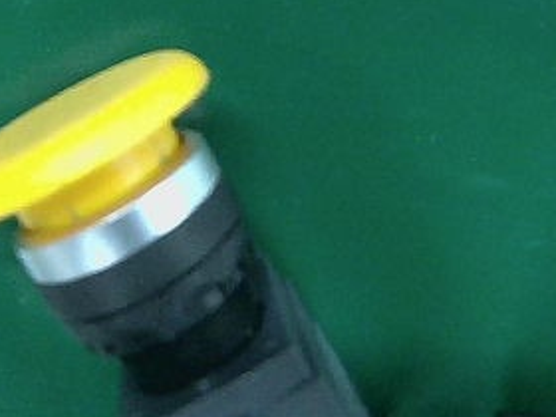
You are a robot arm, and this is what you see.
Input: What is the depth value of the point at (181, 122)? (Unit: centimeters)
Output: ~14.1 cm
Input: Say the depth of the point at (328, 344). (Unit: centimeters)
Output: ~14.3 cm
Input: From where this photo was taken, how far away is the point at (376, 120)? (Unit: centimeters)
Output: ~14.3 cm
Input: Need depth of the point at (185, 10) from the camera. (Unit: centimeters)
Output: ~13.5 cm
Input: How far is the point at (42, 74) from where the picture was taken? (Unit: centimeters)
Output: ~13.6 cm
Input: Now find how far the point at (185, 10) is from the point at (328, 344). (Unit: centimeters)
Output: ~5.5 cm
